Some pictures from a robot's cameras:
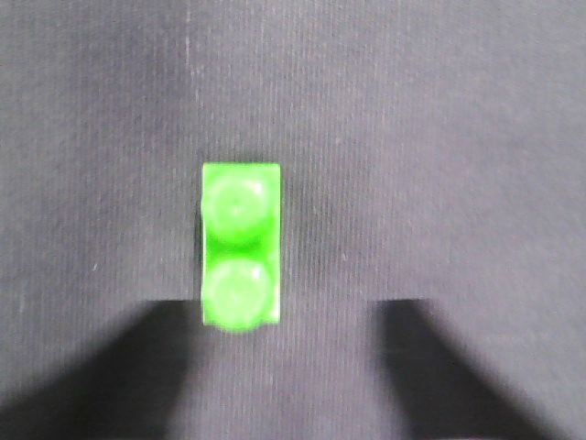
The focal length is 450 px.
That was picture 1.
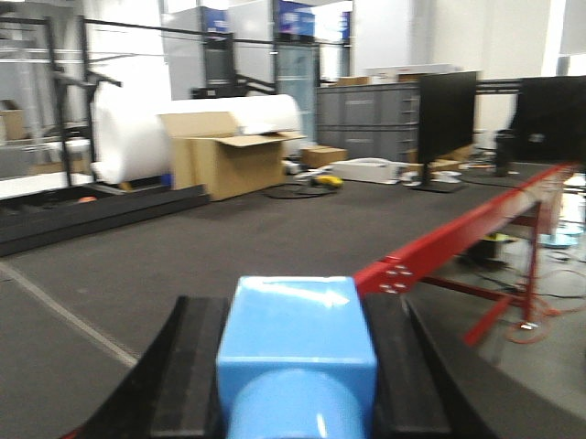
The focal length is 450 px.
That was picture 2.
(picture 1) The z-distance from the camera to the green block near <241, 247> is 18.1 cm.
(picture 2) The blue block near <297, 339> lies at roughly 9.7 cm from the camera.
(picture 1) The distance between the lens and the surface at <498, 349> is 21.6 cm.
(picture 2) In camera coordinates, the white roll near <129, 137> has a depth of 195.1 cm.
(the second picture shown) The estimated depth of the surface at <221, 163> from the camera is 184.8 cm.
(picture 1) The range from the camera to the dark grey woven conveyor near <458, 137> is 20.8 cm.
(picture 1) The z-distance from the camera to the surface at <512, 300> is 21.4 cm.
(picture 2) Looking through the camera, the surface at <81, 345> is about 79.0 cm away.
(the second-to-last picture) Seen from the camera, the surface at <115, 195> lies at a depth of 21.4 cm.
